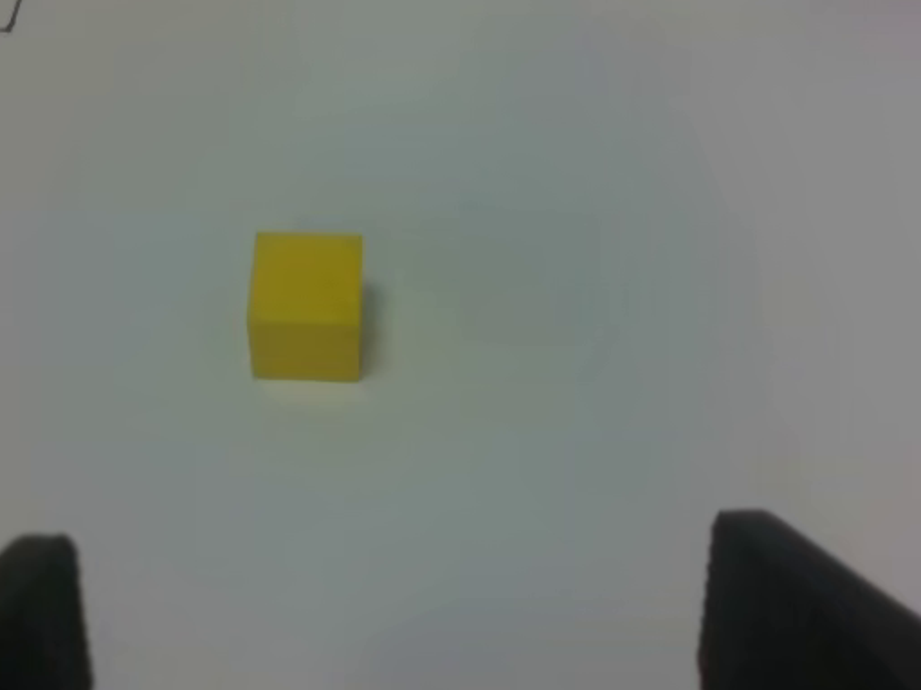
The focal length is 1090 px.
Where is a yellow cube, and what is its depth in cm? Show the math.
Position in the image: (305, 274)
Edge pixels: (302, 378), (307, 234)
Apparent size = √((307 - 302)² + (378 - 234)²) = 144 px
Actual size ≈ 5.3 cm
Distance from the camera = focal length × actual size / apparent size = 1090 × 5.3 / 144 = 40.1 cm
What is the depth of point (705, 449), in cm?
39.2
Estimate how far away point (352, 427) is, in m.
0.395
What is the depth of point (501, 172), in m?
0.474
